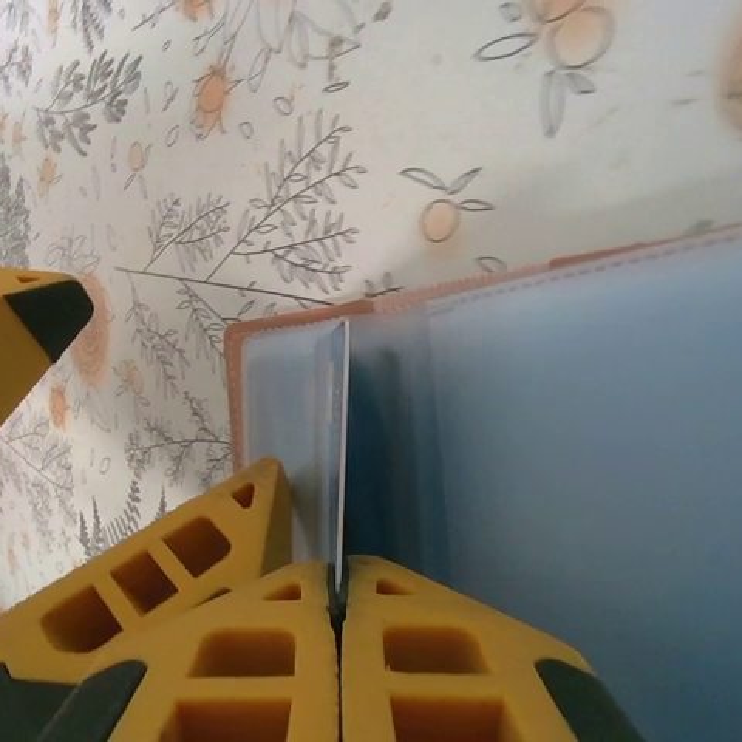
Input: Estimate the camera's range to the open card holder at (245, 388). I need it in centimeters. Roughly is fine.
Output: 17 cm
